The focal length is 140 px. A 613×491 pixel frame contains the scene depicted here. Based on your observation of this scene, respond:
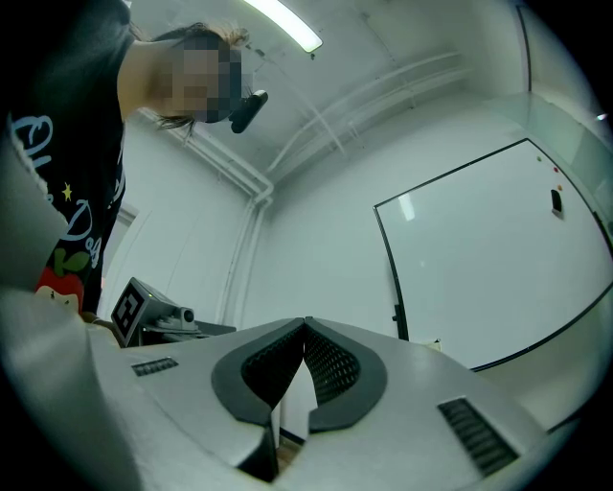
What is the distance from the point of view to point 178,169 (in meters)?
1.27

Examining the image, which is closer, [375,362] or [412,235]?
[375,362]

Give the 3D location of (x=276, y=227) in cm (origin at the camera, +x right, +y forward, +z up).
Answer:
(-40.2, 195.4, 18.7)

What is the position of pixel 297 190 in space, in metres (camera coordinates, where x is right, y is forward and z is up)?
(-0.125, 2.085, 0.755)

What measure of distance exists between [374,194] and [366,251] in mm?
556

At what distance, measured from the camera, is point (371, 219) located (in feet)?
3.65

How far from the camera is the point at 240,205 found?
1781mm

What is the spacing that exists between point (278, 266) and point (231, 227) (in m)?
0.71

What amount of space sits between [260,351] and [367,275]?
99.7cm

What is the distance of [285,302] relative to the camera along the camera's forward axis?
1.27 metres

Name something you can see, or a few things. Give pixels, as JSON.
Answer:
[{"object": "whiteboard", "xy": [479, 259]}]

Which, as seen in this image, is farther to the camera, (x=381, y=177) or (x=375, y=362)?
(x=381, y=177)

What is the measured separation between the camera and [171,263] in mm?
1005

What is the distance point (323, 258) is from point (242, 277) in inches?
36.14

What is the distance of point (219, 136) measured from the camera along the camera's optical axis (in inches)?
68.41

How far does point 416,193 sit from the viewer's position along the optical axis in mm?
626

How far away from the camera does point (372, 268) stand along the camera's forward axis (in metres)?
0.94

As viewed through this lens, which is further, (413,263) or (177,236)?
(177,236)
